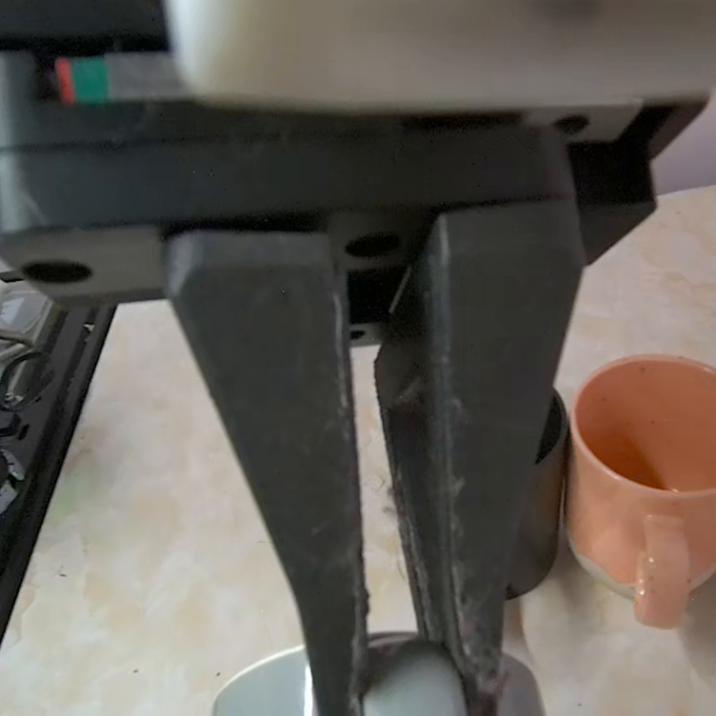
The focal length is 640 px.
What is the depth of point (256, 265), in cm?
7.6
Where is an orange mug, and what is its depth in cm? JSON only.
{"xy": [670, 431], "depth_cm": 34.5}
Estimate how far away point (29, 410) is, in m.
0.493
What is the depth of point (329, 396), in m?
0.081
